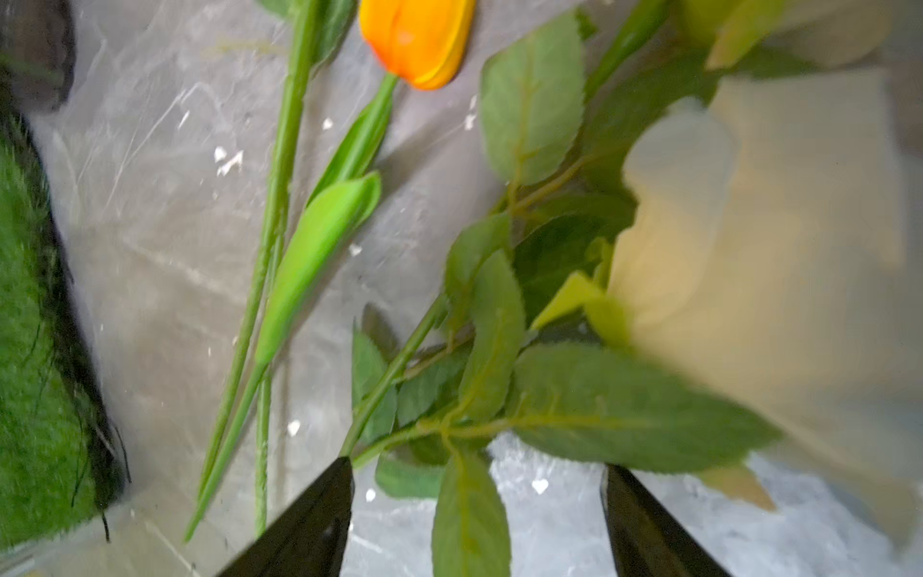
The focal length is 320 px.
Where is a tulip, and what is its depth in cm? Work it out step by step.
Pixel: (415, 32)
Edge pixels: (369, 44), (465, 44)
Span in the image = 465 - 369 = 96 px
Physical span: about 3.3 cm
Depth = focal length * physical span / span in the image = 320 * 3.3 / 96 = 11.0 cm
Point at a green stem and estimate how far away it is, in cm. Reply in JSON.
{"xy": [405, 359], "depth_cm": 13.4}
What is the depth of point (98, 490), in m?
0.254
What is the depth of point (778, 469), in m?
0.100
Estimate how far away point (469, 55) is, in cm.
12.5
